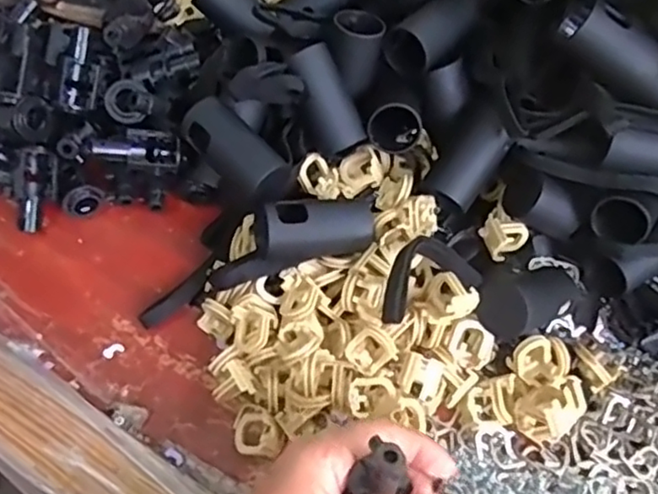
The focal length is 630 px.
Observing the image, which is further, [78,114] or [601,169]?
[78,114]

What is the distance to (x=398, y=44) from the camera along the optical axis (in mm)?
363

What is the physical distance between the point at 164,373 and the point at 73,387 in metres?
0.050

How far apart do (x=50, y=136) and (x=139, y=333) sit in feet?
0.458

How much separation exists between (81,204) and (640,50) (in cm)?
32.7

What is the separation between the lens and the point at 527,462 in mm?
345

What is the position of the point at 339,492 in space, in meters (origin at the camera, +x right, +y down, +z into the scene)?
(0.004, 0.103, 0.268)

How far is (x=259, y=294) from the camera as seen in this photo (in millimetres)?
357

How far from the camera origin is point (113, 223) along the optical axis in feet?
1.327

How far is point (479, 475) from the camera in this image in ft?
1.106

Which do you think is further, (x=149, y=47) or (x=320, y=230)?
(x=149, y=47)

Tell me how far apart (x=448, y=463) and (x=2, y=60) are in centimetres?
35.2

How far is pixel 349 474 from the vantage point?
10.74 inches

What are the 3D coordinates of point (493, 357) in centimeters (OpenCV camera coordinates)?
(9.4, 6.3, 36.5)

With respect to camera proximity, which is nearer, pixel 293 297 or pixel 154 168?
pixel 293 297

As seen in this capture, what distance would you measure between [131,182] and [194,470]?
7.15 inches

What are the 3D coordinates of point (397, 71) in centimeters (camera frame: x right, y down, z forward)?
(4.1, -10.4, 37.4)

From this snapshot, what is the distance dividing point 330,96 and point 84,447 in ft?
0.767

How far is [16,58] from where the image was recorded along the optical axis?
0.383 m

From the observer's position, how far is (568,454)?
34.8cm

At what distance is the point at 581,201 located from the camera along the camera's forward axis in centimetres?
37.1
